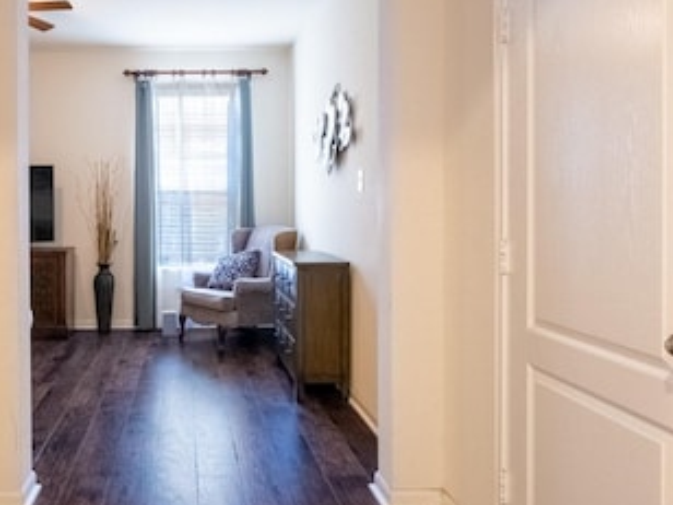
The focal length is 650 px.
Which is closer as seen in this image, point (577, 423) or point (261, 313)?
point (577, 423)

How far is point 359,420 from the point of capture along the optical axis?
157 inches

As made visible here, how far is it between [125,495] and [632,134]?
2.31m

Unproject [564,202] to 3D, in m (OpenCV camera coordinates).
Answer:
(0.62, -0.15, 2.01)

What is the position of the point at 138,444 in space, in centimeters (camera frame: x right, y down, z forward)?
(-104, 99, 333)

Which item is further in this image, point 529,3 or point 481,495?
point 481,495

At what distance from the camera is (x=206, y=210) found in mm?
6337

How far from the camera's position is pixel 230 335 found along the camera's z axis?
607cm

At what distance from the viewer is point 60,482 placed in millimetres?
2802

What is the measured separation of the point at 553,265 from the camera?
2078 mm

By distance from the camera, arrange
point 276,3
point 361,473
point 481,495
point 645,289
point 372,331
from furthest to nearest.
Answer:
point 276,3, point 372,331, point 361,473, point 481,495, point 645,289

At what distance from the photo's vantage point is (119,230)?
20.3 feet

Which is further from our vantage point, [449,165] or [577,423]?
[449,165]

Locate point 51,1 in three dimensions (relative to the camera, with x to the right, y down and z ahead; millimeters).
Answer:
(-2021, -1789, 4152)

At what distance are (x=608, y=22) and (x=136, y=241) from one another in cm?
512

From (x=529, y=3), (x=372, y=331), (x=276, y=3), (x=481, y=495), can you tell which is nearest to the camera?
(x=529, y=3)

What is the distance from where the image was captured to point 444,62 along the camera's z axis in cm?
266

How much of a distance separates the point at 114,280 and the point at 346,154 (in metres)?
3.08

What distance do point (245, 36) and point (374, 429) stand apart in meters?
3.75

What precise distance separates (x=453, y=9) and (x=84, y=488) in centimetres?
251

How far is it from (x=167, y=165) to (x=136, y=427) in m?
3.24

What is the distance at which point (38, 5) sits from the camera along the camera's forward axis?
4.04 m

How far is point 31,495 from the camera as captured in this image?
8.56ft
